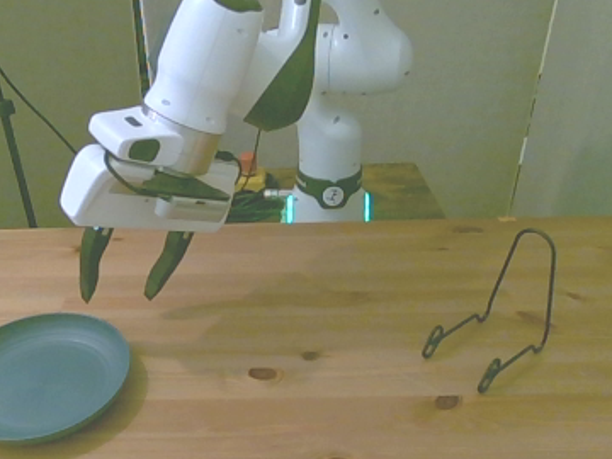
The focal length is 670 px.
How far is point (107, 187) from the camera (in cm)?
65.0
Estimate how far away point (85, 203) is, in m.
0.641
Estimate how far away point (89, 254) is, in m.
0.701
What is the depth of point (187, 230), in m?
0.757
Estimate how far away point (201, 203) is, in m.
0.736
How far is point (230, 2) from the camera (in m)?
0.606
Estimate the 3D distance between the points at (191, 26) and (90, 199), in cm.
18.7
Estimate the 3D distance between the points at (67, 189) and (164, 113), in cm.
12.0
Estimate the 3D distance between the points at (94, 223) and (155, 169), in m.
0.083
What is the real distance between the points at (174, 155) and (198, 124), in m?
0.037
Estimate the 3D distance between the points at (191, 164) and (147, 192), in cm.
5.7
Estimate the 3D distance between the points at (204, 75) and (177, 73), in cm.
2.6
